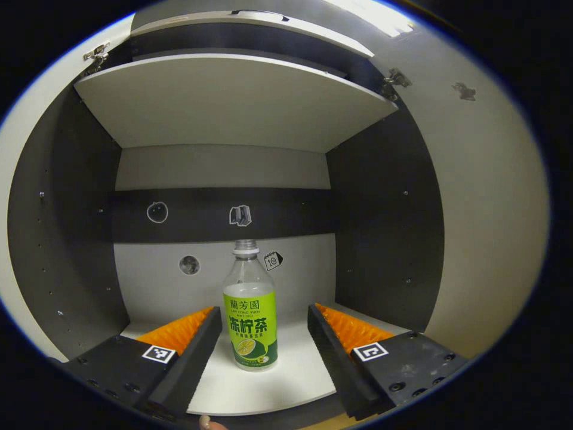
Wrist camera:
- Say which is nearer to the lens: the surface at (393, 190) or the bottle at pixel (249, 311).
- The bottle at pixel (249, 311)
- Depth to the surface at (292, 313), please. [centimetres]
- About 39.4 cm
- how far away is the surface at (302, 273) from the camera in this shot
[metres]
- About 0.410 m
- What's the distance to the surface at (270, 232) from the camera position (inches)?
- About 15.1 in
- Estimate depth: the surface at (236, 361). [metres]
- About 0.204 m
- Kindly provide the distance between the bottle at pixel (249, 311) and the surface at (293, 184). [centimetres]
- About 31.5 cm
